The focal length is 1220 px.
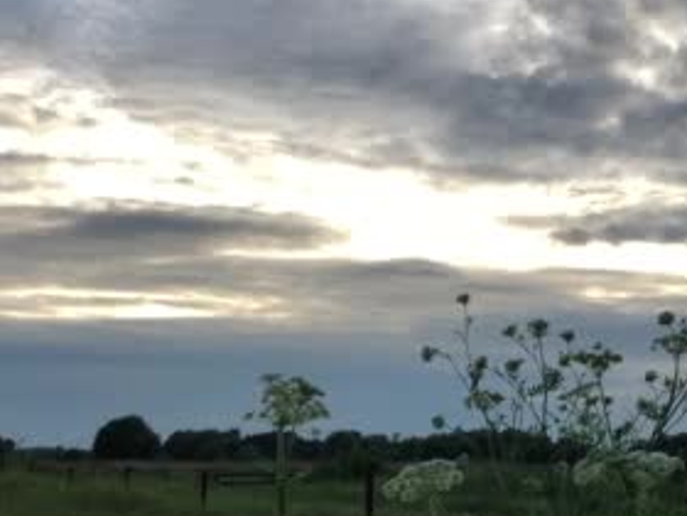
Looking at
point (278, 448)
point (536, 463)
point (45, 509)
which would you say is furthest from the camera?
point (45, 509)

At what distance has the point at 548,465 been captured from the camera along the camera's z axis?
377 centimetres

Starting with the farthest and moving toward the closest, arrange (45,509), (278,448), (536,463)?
1. (45,509)
2. (536,463)
3. (278,448)

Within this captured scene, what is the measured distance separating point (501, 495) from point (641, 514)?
604 mm

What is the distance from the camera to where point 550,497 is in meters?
3.42

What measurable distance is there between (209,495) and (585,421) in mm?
40620

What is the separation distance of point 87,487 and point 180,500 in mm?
2893

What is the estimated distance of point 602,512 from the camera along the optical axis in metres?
4.00

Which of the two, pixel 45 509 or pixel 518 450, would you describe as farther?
pixel 45 509

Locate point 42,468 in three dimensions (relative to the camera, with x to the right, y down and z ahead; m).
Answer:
(-15.04, 10.57, 62.15)

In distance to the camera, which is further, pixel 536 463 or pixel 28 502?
pixel 28 502

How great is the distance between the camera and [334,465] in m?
4.68

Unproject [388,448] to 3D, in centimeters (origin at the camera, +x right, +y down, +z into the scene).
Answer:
(19, 79, 501)

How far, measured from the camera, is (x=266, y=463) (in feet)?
12.5

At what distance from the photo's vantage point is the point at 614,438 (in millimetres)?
3974

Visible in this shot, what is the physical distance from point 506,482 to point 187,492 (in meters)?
39.0

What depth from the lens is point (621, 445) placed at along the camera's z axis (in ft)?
12.1

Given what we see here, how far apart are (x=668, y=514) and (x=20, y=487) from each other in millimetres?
28615

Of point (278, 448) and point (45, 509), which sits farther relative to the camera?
point (45, 509)

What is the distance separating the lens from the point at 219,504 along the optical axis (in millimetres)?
36199

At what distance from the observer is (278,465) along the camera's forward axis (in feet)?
11.3

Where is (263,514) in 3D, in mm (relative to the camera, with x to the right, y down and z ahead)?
(-1962, 6357, 30205)

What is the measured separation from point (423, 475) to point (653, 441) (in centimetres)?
108
